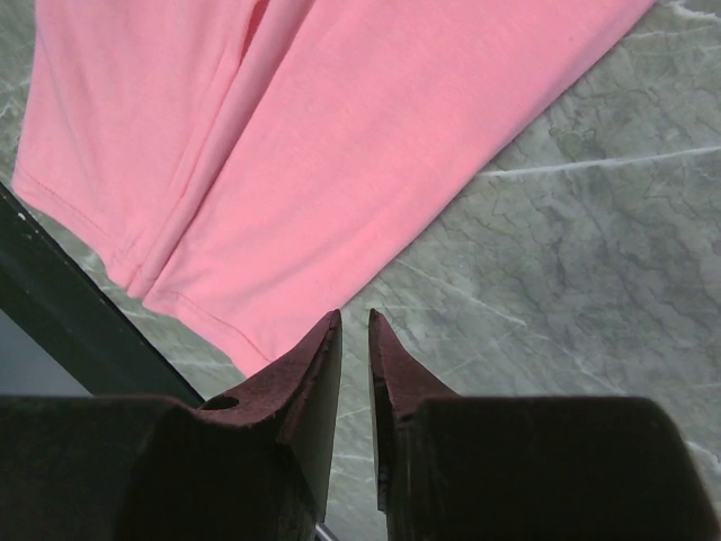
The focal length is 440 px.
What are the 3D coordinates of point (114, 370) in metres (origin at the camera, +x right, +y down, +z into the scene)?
(-0.217, 0.087, 0.374)

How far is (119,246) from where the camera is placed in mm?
296

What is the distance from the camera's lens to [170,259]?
0.942 ft

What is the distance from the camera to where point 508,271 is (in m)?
0.220

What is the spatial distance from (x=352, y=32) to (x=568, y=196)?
0.381ft

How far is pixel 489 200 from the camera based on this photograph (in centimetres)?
20.4

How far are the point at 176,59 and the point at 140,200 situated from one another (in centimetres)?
9.4

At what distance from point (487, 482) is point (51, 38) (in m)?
0.296

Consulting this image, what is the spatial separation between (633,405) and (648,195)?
181 millimetres

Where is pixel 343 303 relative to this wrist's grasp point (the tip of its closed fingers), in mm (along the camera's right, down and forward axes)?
(-10, 3, 114)

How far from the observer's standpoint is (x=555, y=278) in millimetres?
215

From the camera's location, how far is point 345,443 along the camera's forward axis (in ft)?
1.100

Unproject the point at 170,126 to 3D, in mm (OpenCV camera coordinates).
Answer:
(-106, -75, 235)

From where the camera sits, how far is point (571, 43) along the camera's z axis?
0.534 feet

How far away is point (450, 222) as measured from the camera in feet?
0.708

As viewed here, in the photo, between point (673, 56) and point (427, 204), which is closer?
point (673, 56)

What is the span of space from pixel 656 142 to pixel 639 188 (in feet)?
0.063

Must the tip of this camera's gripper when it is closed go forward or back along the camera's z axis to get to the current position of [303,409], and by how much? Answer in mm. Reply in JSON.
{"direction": "back", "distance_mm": 73}

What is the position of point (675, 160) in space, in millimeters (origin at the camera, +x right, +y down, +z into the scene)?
(121, -43, 173)

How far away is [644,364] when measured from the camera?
0.736 ft

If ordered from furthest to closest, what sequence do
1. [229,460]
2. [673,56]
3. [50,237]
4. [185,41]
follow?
[50,237], [185,41], [673,56], [229,460]

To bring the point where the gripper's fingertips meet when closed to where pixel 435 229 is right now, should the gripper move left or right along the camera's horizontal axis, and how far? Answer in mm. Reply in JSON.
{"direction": "right", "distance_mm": 38}

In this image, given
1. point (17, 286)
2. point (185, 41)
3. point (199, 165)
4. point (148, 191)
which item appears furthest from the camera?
point (17, 286)

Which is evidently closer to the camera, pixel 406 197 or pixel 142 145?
pixel 406 197

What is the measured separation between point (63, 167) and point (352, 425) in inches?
10.08

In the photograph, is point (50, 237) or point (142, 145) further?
point (50, 237)

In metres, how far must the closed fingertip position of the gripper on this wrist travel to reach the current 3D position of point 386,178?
0.090
